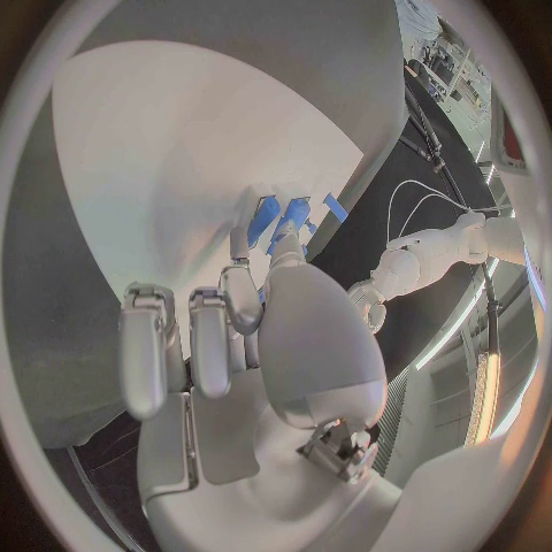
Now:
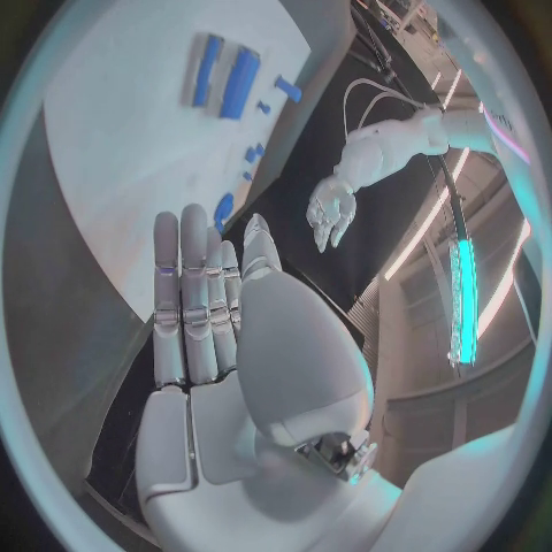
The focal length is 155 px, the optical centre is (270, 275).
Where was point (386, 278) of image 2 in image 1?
[417, 368]
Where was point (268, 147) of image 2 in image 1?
[313, 244]
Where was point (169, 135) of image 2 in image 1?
[219, 276]
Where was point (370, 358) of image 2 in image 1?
[383, 453]
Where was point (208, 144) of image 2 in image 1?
[254, 268]
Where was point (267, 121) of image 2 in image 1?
[313, 231]
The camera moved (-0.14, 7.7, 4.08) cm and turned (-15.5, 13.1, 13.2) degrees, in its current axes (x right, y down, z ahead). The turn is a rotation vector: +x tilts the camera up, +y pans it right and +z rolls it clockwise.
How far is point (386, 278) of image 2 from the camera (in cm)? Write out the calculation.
Same point in image 1: (417, 368)
Lens distortion: too large to triangulate
Depth by eye ≈ 194.7 cm
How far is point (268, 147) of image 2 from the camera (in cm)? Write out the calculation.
Same point in image 1: (313, 244)
Lens distortion: too large to triangulate
Depth by eye ≈ 36.7 cm
